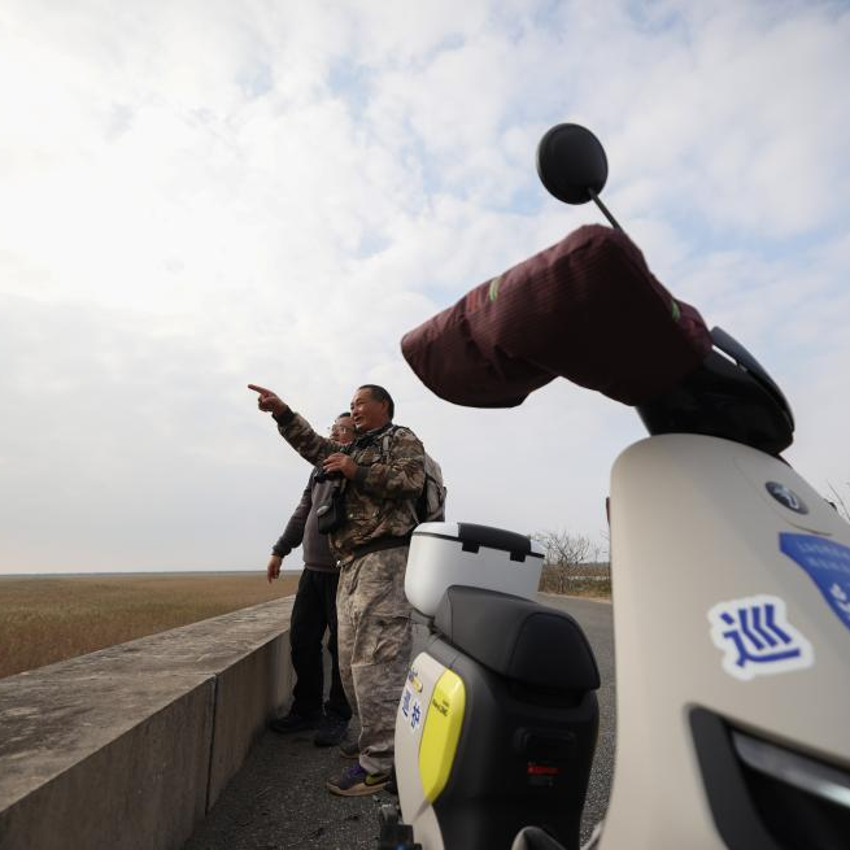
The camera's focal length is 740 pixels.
Guess the length of the man in camouflage jacket at pixel (366, 567).
about 1.61 m
Okay, and how long is the camouflage pants?
about 0.86 m
I'm wondering how far the camouflage pants at pixel (374, 648) is from the scooter seat at pixel (518, 639).
about 1.43 m
